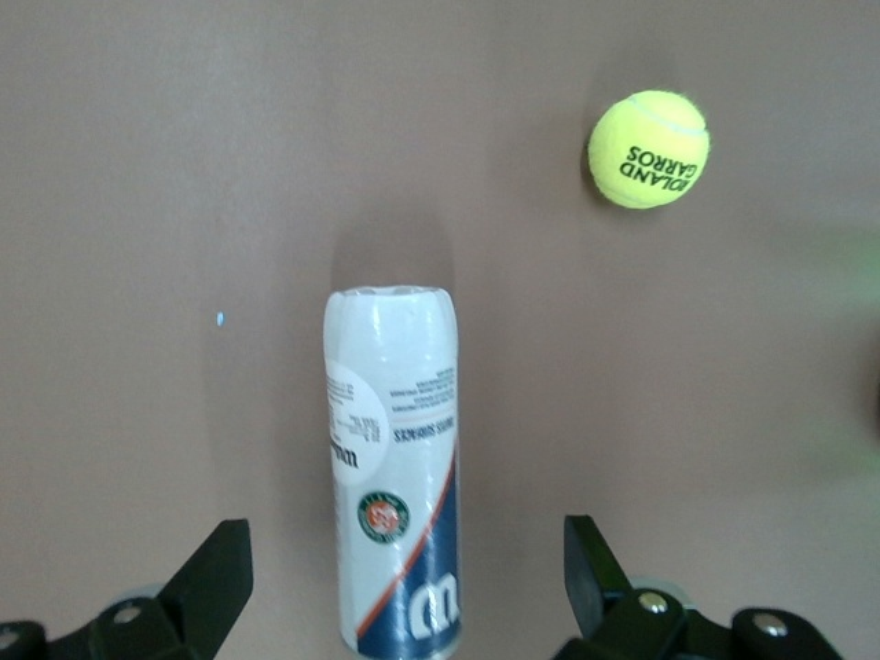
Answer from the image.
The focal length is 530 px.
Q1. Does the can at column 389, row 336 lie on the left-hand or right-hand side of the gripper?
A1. left

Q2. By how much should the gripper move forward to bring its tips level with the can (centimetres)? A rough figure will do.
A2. 11 cm

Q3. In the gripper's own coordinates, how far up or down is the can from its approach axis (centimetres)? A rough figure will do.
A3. 5 cm up

